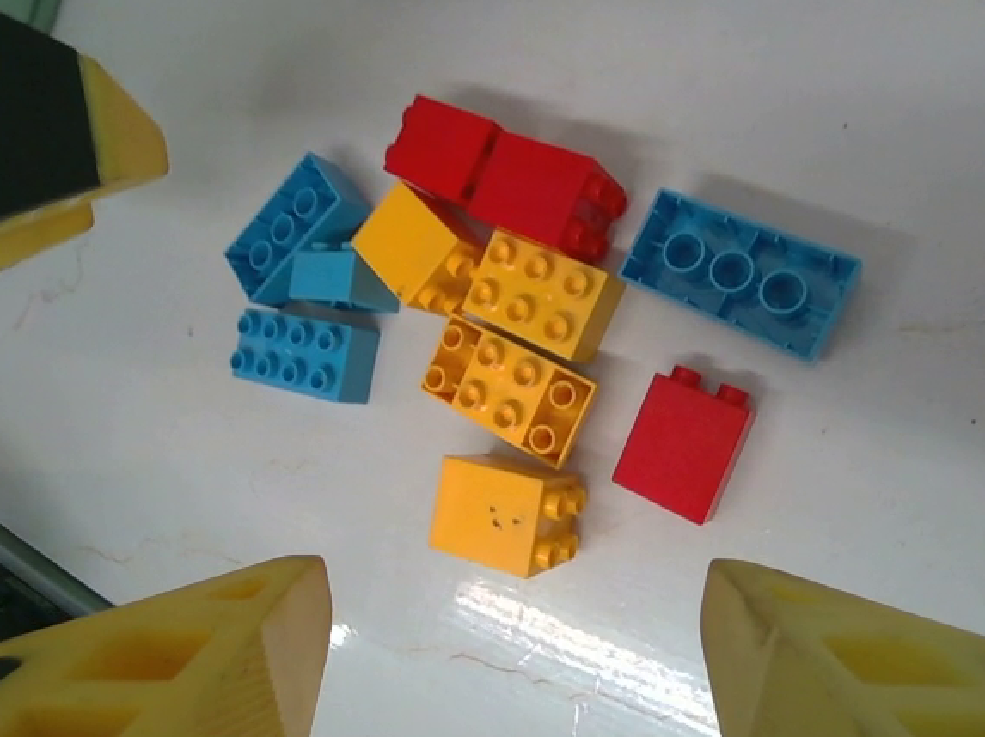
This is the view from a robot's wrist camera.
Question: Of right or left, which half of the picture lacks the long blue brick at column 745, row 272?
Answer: Left.

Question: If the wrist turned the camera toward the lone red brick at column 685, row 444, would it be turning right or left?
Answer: Right.

